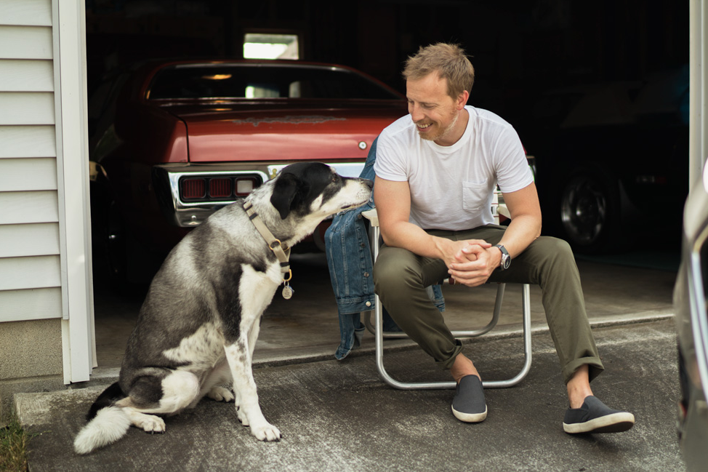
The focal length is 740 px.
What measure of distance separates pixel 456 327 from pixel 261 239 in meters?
1.88

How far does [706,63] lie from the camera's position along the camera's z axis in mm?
3579

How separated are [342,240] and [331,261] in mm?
112

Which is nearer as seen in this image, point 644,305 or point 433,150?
point 433,150

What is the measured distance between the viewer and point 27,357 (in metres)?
3.35

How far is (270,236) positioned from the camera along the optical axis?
2811mm

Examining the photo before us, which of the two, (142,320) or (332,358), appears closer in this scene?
(142,320)

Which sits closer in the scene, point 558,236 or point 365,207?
point 365,207

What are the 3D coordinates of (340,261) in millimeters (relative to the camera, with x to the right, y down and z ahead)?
(-63, 120, 3471)

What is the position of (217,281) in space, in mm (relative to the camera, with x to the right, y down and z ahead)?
(-518, 171, 2805)

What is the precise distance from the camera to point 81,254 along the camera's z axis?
3.34m

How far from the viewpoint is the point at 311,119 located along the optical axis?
4429 millimetres

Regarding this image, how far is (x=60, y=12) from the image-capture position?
322 centimetres

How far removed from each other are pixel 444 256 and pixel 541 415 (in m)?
0.75

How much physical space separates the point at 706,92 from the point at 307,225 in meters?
2.12

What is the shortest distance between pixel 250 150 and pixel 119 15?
8.52 metres

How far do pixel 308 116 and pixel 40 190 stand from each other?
1.71 m

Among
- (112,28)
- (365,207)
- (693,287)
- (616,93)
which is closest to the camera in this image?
(693,287)

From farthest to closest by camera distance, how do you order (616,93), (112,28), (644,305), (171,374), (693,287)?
1. (112,28)
2. (616,93)
3. (644,305)
4. (171,374)
5. (693,287)

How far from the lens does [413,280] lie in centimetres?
294

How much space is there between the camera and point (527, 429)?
283 cm

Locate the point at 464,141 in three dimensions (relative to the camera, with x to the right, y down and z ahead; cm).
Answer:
(47, -40, 313)

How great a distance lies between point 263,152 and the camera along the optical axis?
4.16 meters
